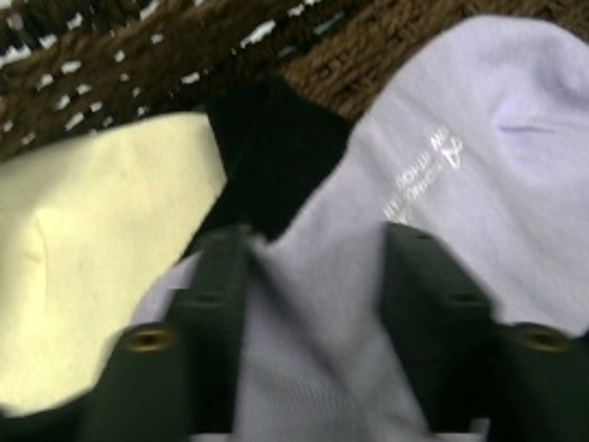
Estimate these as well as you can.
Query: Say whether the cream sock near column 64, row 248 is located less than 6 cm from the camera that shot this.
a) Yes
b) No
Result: b) No
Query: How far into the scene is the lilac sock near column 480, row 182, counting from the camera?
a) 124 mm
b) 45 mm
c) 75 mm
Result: a) 124 mm
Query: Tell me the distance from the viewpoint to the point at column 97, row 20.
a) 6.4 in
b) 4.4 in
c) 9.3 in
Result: b) 4.4 in
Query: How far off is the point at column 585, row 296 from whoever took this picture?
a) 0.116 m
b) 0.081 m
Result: a) 0.116 m
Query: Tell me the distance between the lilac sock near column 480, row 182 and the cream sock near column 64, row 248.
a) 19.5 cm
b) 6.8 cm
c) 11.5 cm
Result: c) 11.5 cm
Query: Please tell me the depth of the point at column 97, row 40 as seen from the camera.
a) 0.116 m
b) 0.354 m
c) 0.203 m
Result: a) 0.116 m
